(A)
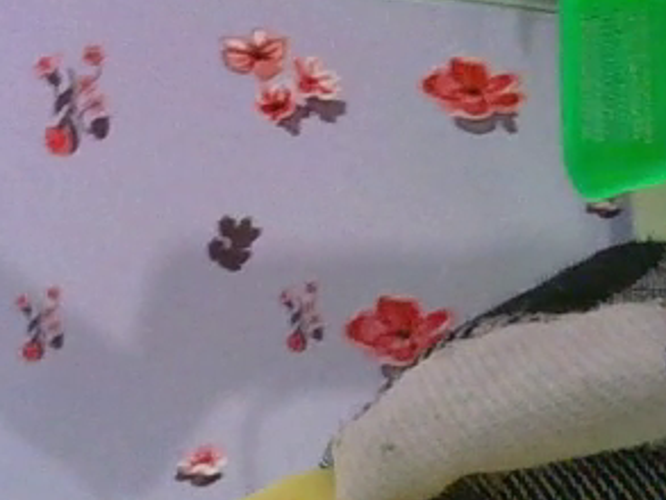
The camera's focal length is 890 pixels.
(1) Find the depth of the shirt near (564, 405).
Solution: 6.7 centimeters.
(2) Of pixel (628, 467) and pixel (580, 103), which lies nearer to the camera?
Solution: Pixel (628, 467).
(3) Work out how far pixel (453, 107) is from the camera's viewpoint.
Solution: 94.6 centimeters.
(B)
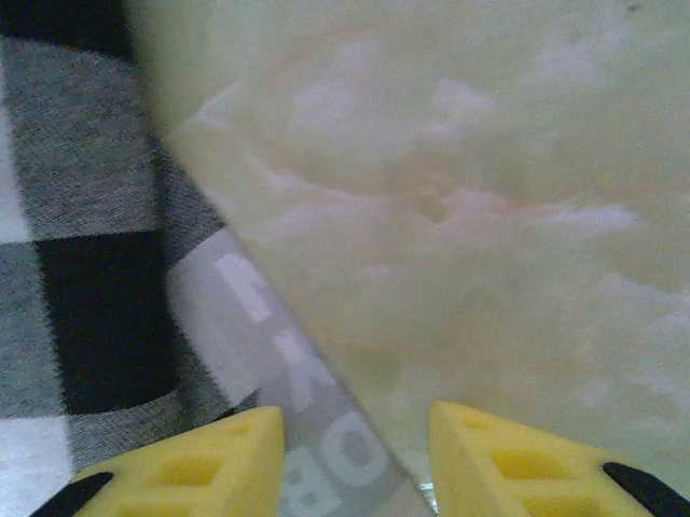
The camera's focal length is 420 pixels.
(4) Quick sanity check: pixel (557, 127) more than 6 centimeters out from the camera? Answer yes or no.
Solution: Yes.
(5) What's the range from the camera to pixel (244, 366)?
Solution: 10.3 centimeters.
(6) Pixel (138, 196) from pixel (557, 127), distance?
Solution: 8.6 centimeters.
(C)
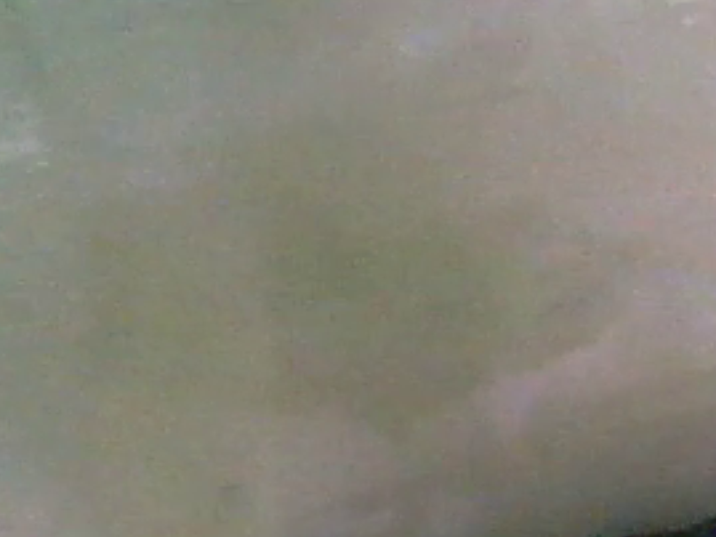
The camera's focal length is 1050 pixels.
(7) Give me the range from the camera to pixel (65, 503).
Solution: 9.9 centimeters.
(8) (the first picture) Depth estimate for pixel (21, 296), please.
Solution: 81.9 centimeters.
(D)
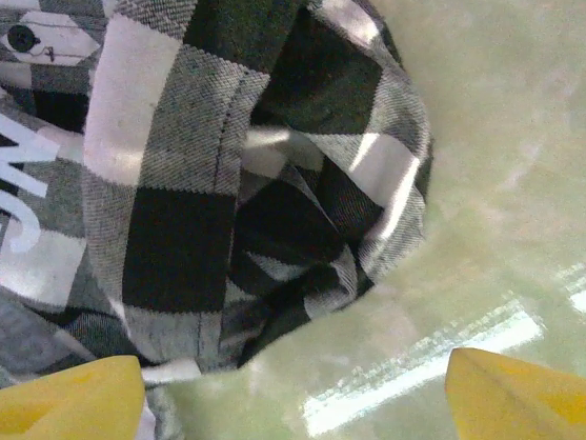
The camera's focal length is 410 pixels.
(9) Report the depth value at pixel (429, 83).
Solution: 16.6 centimeters.
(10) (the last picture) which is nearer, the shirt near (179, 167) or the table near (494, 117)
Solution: The shirt.
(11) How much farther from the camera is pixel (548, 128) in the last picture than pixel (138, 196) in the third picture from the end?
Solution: 6.6 centimeters.
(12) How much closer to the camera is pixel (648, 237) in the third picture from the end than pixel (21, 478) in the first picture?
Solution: 71.8 centimeters.
